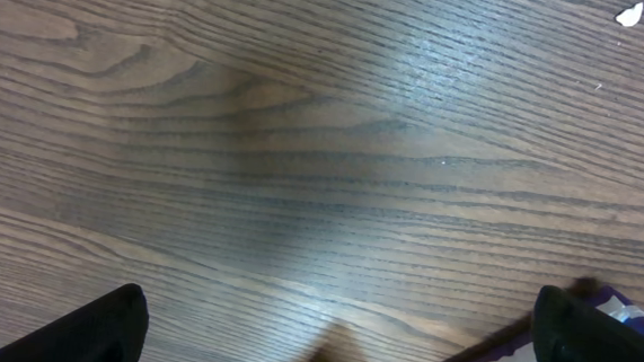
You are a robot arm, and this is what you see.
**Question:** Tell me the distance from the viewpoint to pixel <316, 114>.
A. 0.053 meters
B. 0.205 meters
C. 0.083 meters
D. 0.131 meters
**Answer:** B.

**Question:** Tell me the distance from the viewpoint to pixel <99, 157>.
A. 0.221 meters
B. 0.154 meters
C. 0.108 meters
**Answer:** A.

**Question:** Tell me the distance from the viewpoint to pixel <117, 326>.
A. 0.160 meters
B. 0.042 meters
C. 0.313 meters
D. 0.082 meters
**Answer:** D.

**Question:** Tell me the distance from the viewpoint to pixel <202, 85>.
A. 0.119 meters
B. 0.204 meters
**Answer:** B.

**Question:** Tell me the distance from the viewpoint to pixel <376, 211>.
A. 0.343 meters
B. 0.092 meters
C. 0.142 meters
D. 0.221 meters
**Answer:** D.

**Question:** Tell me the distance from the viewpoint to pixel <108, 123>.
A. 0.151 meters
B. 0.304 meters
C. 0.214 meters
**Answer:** C.

